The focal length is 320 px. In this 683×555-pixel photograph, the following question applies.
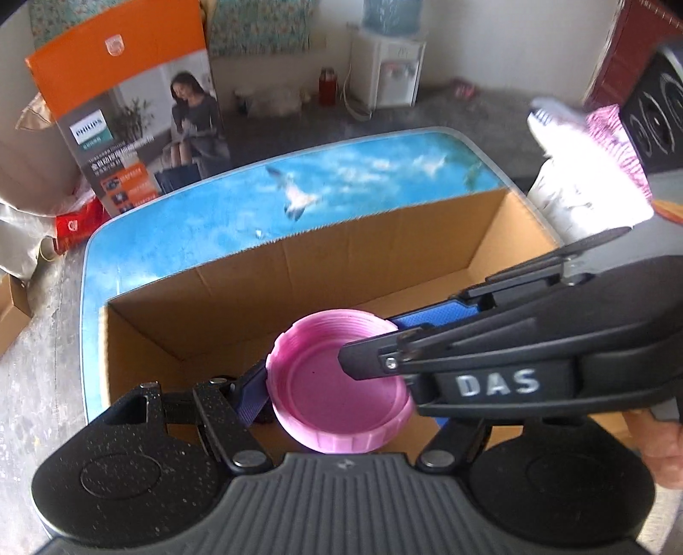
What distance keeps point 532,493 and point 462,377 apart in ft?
0.111

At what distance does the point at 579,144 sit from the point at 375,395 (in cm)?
53.9

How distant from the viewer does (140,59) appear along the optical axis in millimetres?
487

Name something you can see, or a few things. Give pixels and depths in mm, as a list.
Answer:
- cardboard box (256,290): 222 mm
- pink lid (341,384): 142 mm

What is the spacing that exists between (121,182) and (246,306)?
0.839 metres

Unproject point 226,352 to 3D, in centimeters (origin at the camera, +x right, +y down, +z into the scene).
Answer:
(-10.3, 5.5, 26.5)

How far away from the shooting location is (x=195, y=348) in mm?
251

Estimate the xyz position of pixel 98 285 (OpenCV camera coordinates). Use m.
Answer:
(-0.291, -0.006, 0.297)

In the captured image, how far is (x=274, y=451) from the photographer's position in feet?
0.732

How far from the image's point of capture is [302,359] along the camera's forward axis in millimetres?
148

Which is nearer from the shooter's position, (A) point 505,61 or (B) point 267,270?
(B) point 267,270

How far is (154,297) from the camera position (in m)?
0.183

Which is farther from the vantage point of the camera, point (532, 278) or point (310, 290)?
point (310, 290)

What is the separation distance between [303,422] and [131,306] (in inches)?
5.60

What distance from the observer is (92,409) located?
0.226 metres

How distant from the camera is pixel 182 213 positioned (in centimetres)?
35.2

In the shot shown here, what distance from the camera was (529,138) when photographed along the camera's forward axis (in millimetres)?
1332

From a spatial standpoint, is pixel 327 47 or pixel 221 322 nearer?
pixel 221 322
